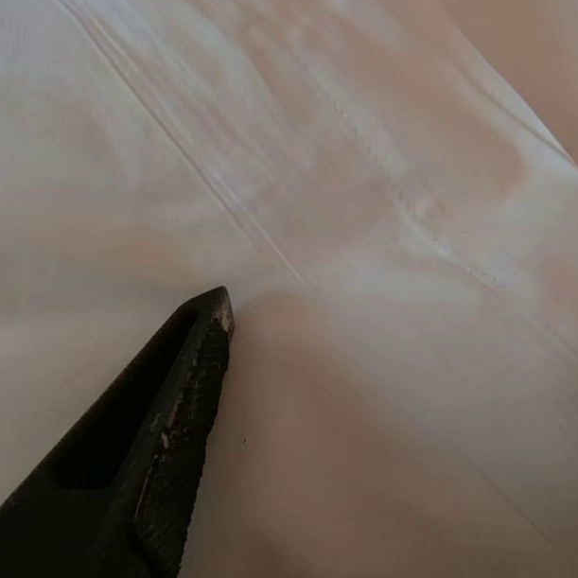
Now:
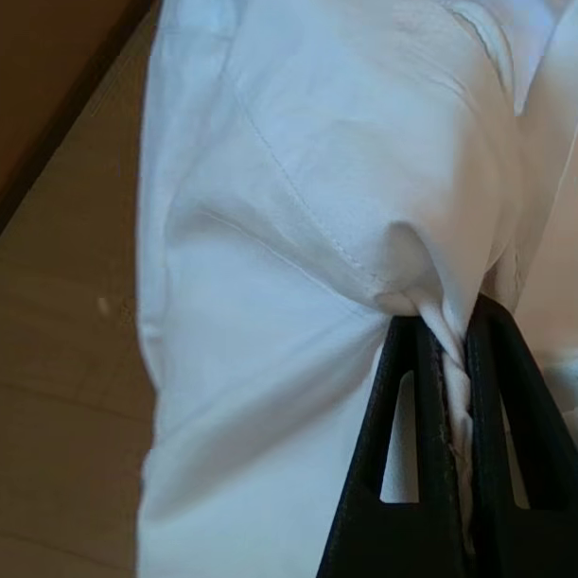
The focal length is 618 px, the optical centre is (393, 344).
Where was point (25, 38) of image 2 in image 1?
out of view
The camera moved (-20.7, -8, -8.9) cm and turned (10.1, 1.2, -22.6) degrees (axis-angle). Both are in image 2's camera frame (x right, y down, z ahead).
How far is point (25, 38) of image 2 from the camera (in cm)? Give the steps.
Match in image 1: out of view, so can't triangulate
Depth ~ 100.3 cm
